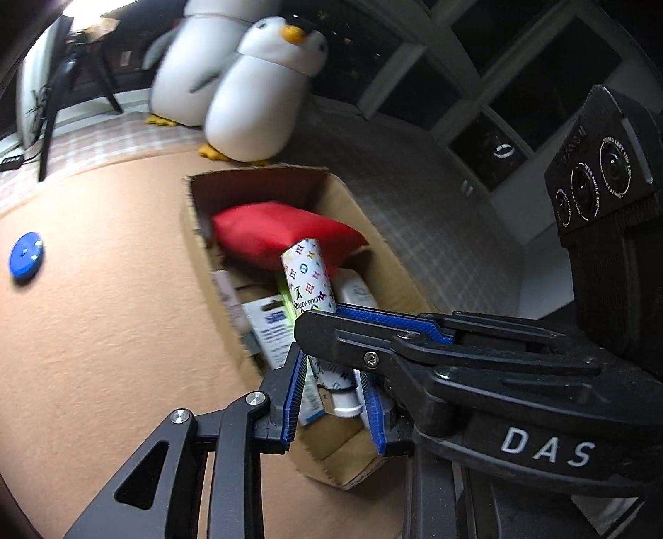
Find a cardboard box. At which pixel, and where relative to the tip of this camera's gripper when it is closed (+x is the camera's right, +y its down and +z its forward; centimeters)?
(410,290), offset (7.9, -2.7, 11.9)

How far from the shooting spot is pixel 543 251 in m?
0.831

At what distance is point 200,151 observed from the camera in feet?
0.906

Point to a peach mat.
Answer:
[103, 331]

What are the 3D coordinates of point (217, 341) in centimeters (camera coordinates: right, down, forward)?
(-9.4, 4.8, 18.9)

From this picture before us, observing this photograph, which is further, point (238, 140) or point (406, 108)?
point (406, 108)

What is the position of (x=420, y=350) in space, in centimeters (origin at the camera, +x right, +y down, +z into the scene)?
(2.4, 1.9, 6.5)

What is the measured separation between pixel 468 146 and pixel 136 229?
4.923 ft

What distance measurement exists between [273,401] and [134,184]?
28.9cm

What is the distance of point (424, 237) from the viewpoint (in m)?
0.457

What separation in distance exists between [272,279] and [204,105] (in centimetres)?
28.0

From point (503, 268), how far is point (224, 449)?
0.829m

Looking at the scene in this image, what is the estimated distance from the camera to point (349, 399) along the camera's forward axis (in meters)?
0.116

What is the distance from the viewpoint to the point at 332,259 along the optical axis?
211 millimetres

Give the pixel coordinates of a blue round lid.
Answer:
[25,257]

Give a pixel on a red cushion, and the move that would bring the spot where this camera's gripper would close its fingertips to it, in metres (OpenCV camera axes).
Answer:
(277, 236), offset (-0.040, -0.069, 0.053)

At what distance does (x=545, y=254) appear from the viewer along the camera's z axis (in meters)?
0.784

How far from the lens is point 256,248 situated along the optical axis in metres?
0.190

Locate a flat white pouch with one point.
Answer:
(271, 330)

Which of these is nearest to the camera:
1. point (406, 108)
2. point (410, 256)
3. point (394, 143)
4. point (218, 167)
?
point (218, 167)

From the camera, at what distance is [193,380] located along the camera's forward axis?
6.42 inches
